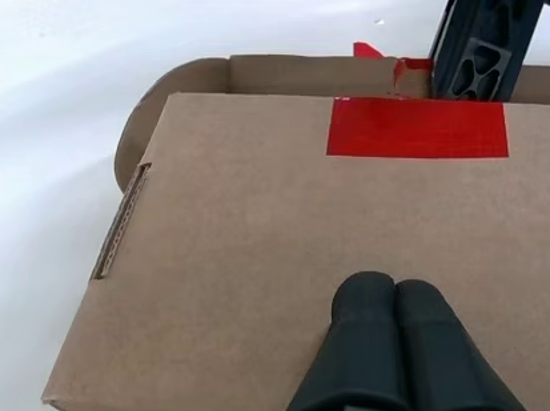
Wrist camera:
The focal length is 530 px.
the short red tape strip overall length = 43mm
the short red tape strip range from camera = 130mm
